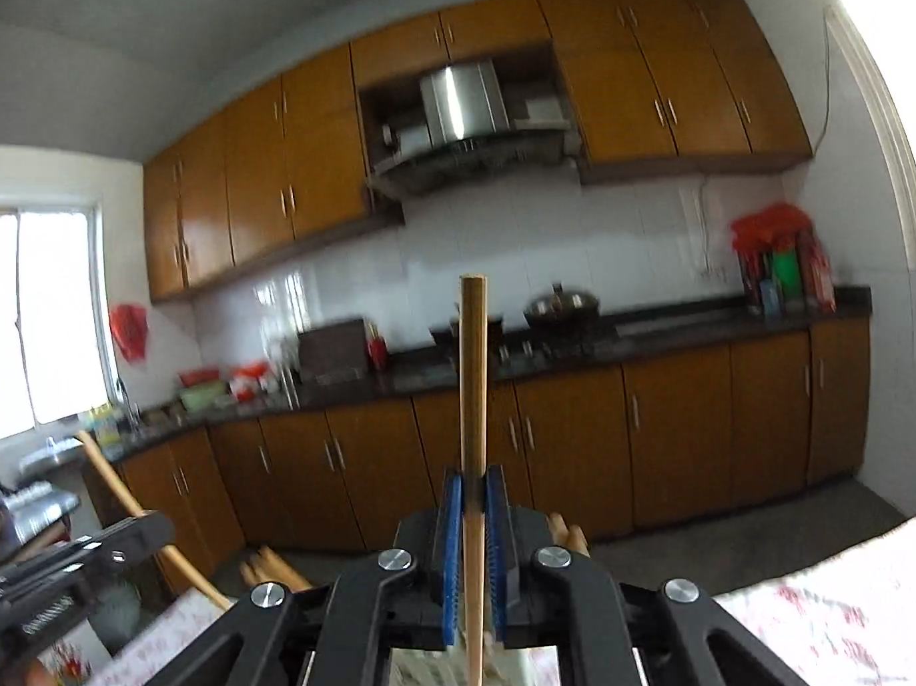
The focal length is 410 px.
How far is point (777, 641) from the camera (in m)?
0.279
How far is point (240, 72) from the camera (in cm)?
164.9
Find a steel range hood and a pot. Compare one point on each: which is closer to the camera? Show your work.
Steel range hood: at (468, 136), depth ≈ 137.8 cm
Pot: at (568, 304), depth ≈ 153.2 cm
Compare the depths: 137.8 < 153.2
Answer: steel range hood
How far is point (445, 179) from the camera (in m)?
1.722
